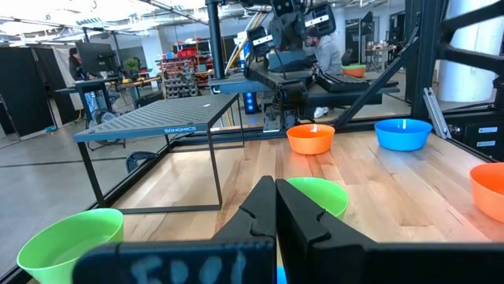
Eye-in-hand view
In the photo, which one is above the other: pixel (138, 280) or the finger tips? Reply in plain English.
The finger tips appear above pixel (138, 280) in the photo.

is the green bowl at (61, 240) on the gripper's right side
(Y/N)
N

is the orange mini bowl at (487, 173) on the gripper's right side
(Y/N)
Y

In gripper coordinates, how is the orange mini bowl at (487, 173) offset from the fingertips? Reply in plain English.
Measured from the fingertips in gripper coordinates, the orange mini bowl at (487, 173) lies 30.5 centimeters right, 9.9 centimeters down and 21.3 centimeters forward.

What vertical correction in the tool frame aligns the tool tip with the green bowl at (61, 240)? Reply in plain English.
From the hand camera's perspective, the green bowl at (61, 240) is offset from the gripper centerline by 15.4 centimeters down.

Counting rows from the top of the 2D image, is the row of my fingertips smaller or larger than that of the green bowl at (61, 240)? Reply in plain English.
The row number is smaller for the fingertips.

